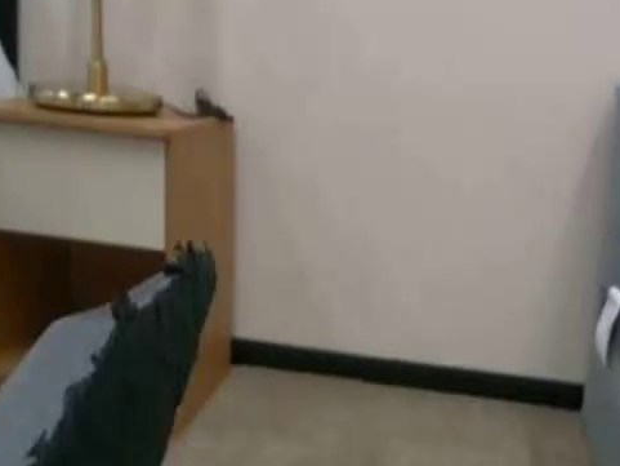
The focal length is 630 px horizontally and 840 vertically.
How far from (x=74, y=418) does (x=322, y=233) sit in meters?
1.360

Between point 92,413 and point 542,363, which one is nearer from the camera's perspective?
point 92,413

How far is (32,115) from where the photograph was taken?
3.859 ft

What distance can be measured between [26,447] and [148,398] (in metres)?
0.024

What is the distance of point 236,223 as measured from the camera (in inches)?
58.45

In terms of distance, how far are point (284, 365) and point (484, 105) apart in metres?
0.642

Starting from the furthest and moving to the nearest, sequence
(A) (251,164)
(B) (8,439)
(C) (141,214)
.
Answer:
(A) (251,164), (C) (141,214), (B) (8,439)

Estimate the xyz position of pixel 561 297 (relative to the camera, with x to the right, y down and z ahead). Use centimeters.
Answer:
(56.4, 10.8, 133.4)

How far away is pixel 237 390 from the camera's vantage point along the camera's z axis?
4.618 feet

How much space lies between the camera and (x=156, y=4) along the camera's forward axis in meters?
1.480

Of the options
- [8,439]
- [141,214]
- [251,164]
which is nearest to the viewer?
[8,439]

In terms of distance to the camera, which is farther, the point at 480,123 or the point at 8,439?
the point at 480,123

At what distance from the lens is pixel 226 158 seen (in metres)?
1.404

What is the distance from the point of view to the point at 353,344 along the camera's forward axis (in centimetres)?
145.3

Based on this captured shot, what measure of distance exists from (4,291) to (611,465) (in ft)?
3.838

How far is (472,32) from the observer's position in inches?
51.90

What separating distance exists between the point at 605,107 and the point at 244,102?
0.791 meters

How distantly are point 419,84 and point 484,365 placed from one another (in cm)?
49.8

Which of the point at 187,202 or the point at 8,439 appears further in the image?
the point at 187,202

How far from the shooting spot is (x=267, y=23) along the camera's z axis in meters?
1.424

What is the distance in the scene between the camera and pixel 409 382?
4.695 ft

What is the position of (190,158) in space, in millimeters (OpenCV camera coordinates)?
(-214, -103, 1231)

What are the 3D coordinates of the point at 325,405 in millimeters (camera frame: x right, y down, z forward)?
(38, 280, 1356)
